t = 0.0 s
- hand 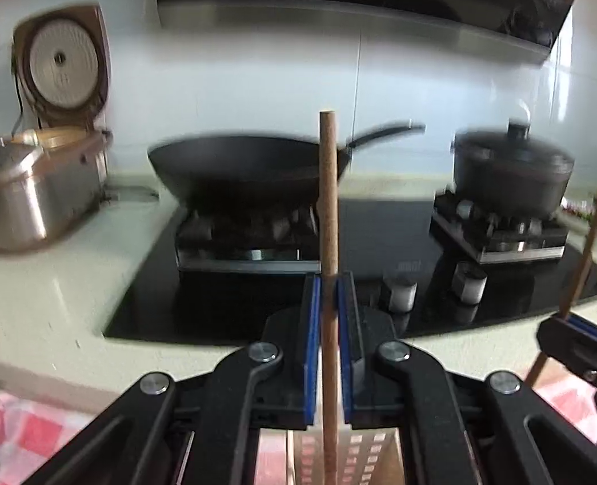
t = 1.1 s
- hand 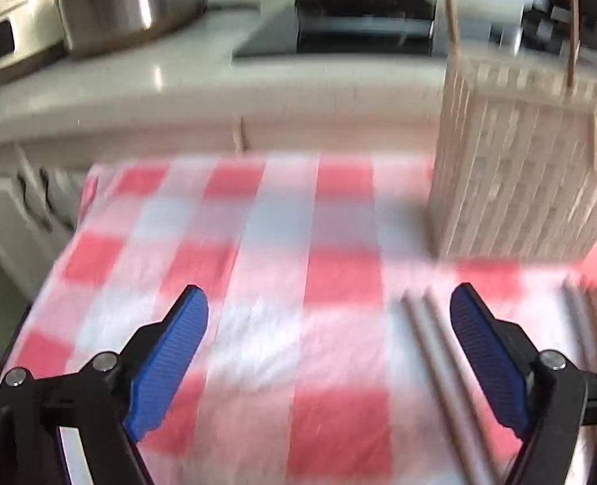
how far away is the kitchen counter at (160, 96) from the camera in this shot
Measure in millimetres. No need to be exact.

322 mm

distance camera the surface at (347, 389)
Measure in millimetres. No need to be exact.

199 mm

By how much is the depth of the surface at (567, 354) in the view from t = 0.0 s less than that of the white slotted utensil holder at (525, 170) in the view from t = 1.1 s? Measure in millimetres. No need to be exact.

69 mm

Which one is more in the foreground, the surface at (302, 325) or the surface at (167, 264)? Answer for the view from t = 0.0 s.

The surface at (302, 325)

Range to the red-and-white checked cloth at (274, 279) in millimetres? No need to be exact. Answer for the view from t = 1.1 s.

265 mm

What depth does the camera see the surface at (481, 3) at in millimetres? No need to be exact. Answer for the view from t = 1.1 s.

644 mm

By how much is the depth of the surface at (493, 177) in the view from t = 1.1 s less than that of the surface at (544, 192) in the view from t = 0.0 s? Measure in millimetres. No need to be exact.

274 mm

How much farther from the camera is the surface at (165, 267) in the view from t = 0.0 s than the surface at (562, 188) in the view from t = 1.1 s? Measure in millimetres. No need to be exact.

305 mm

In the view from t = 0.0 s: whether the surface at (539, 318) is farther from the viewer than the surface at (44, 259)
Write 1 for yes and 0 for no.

0

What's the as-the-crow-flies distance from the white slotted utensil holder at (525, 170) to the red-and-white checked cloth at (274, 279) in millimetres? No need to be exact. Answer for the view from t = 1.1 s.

191 mm

